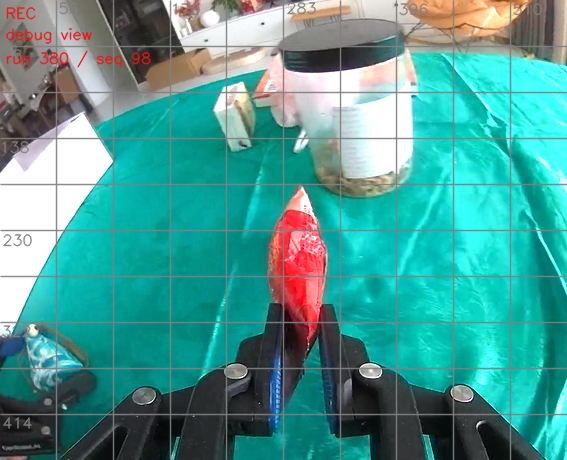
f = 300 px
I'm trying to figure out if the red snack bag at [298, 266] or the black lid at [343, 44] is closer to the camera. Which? The red snack bag.
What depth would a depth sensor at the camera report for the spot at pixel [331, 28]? 17.0 centimeters.
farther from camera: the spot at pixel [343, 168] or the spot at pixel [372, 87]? The spot at pixel [343, 168].
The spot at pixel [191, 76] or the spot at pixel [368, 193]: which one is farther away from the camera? The spot at pixel [191, 76].
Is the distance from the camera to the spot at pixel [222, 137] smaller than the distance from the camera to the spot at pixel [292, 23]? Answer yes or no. Yes.
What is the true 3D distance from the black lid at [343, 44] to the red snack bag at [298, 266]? 12.4 centimeters.
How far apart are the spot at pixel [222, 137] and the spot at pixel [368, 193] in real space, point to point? 20.8 centimeters.
